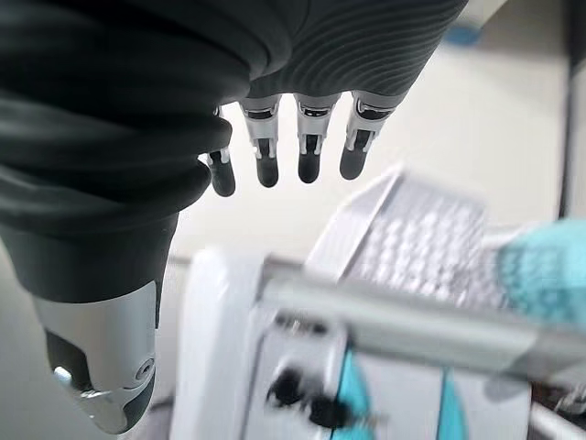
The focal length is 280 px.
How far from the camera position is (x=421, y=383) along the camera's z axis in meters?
0.231

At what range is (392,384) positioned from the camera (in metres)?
0.229

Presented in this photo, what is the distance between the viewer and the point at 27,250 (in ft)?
0.149

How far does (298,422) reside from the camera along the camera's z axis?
0.226 metres

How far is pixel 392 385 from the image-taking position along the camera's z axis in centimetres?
22.9

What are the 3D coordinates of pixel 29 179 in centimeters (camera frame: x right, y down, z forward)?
(-3.8, -0.7, 4.1)

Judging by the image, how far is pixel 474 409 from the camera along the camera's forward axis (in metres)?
0.229

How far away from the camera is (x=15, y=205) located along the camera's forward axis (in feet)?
0.133

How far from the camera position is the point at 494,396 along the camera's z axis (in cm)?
23.2

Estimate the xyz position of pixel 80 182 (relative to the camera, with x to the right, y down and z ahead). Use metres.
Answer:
(-0.032, -0.007, 0.043)

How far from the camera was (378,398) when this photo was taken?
0.740ft
